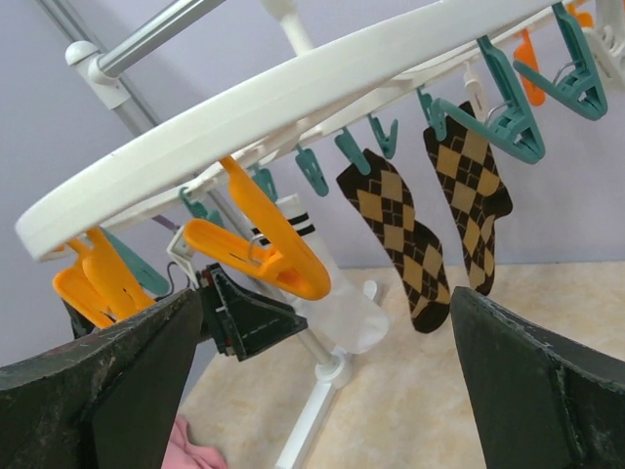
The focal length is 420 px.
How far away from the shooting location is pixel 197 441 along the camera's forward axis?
29.22 inches

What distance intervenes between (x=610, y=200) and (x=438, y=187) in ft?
0.773

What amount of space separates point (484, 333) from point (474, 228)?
1.597ft

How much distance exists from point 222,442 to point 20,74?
0.700 meters

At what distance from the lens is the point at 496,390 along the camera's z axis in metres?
0.106

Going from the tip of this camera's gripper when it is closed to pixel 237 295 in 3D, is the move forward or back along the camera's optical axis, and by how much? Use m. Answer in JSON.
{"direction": "forward", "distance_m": 0.306}

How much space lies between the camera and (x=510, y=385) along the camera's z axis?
9.8cm

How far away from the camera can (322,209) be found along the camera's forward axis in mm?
833

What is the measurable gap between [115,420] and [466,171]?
50.4cm

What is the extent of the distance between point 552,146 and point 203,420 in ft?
2.376

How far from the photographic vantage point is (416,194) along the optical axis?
69.4 cm

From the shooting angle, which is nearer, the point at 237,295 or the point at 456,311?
the point at 456,311

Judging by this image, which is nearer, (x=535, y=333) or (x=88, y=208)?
(x=535, y=333)

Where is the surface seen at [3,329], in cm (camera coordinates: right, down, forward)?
(-48.6, 15.0, 68.6)

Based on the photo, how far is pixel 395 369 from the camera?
64.0cm

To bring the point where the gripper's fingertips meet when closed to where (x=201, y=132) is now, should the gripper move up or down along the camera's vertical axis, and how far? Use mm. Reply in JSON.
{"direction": "up", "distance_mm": 52}

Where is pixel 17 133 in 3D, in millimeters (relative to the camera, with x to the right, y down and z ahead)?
(-484, -166, 717)

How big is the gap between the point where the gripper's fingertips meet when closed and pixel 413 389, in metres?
0.514

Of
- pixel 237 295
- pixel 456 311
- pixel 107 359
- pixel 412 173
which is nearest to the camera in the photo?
pixel 107 359

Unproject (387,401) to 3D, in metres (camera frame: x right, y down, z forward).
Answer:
(0.109, 0.243, 0.608)

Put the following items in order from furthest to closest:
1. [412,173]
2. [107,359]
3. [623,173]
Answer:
[412,173] > [623,173] > [107,359]

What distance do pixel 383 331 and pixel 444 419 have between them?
138mm

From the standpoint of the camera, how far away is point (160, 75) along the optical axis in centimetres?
80.1

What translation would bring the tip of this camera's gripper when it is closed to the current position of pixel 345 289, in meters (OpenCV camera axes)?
(0.038, 0.050, 0.401)

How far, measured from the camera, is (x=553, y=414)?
0.078 metres

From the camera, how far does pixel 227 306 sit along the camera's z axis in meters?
0.449

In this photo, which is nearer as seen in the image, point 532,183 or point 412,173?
point 532,183
